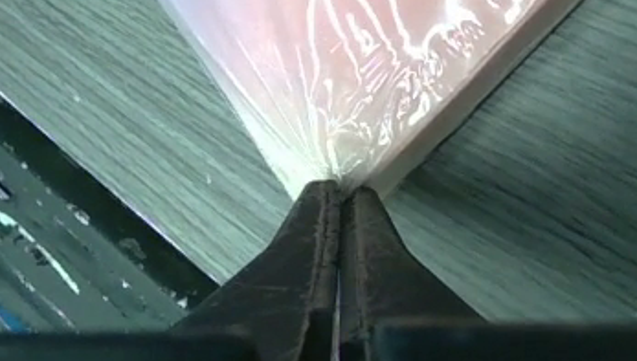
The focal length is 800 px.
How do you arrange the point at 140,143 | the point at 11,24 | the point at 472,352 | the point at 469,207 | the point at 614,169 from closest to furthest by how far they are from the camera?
the point at 472,352
the point at 614,169
the point at 469,207
the point at 140,143
the point at 11,24

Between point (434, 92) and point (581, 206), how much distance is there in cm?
3.1

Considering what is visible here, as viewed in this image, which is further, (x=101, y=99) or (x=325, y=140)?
(x=101, y=99)

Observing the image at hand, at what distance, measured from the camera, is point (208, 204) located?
19.6 centimetres

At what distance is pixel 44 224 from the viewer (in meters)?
0.253

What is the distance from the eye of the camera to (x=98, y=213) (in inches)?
9.17

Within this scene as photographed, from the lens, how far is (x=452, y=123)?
139 mm

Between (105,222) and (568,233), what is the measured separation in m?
0.142

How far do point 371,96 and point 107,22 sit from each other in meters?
0.094

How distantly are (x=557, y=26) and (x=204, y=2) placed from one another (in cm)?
7.6

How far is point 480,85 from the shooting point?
132 millimetres

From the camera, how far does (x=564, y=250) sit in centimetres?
13.4

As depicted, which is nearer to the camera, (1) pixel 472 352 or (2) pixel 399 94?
(1) pixel 472 352

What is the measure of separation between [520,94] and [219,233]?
90 mm

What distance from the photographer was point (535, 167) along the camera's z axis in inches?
5.27

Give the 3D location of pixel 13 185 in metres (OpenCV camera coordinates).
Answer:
(-0.098, 0.001, 0.261)

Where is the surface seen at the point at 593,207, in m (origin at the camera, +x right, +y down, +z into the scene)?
(0.045, 0.004, 0.128)

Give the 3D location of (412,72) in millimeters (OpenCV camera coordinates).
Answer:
(16, -19, 137)

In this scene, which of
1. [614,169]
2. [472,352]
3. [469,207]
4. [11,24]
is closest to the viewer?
[472,352]

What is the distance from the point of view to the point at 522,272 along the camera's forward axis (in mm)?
141

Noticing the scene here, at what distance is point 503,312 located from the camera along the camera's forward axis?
14.6 cm

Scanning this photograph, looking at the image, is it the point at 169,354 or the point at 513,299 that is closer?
the point at 169,354

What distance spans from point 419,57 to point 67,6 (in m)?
0.123
